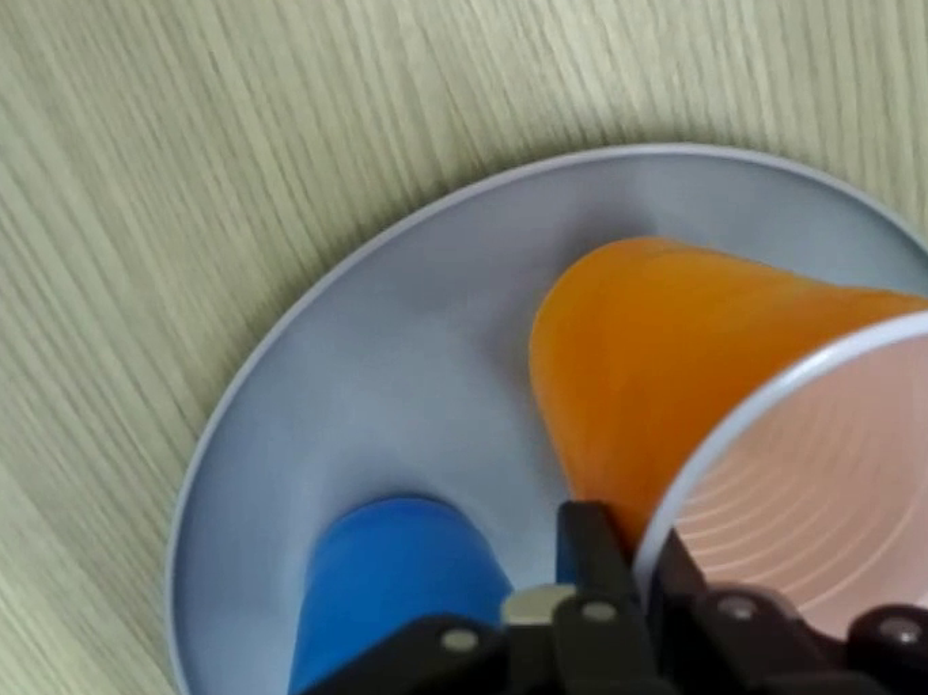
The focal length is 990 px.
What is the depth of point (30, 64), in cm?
22.4
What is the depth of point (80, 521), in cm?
28.0
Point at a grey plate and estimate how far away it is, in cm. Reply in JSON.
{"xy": [378, 397], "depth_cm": 27.7}
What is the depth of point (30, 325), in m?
0.252
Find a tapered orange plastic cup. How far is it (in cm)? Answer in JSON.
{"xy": [886, 448], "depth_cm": 20.8}
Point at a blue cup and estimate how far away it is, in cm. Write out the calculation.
Position in the image: (402, 559)
Opposite edges: (302, 610), (487, 544)
Apparent span = √((487 − 302)² + (610 − 544)²) = 196 px
Physical span ≈ 5.5 cm
Distance from the camera = focal length × physical span ÷ apparent span = 990 × 5.5 ÷ 196 = 27.8 cm
